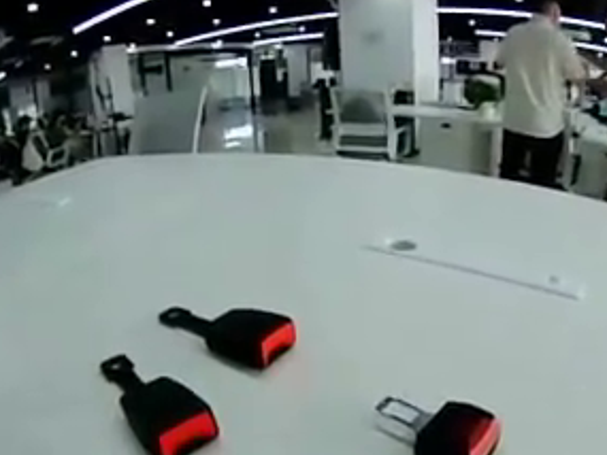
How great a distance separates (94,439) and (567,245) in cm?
69.9

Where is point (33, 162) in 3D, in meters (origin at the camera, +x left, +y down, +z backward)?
(3.404, -1.019, -5.024)

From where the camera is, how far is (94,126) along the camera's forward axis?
5773 mm

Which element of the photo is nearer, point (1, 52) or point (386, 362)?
point (386, 362)

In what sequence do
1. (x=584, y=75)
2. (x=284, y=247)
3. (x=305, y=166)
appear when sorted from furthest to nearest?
(x=584, y=75)
(x=305, y=166)
(x=284, y=247)

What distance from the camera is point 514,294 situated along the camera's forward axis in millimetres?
485

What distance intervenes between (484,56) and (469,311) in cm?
637.0

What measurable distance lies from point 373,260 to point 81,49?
278.37 inches

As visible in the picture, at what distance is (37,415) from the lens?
1.015 ft

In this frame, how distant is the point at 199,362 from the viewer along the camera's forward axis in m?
0.382

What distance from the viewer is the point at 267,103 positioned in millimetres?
6199

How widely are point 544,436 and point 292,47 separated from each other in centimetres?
647.9

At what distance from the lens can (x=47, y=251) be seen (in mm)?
725

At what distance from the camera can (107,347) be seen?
410mm

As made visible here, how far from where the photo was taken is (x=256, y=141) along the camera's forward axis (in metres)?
5.558

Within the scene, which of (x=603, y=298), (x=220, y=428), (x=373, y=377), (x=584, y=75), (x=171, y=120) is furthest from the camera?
(x=584, y=75)

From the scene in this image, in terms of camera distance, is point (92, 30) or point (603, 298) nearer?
point (603, 298)

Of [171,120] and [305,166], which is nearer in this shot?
[305,166]

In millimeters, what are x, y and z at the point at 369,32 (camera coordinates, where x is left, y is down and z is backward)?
(-761, -2292, -4843)

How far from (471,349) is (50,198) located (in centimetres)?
125.1

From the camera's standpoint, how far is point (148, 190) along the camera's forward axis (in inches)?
43.34

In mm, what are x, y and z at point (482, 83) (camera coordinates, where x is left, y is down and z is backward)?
(-1336, -1152, -3129)

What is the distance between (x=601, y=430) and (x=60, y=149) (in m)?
6.165
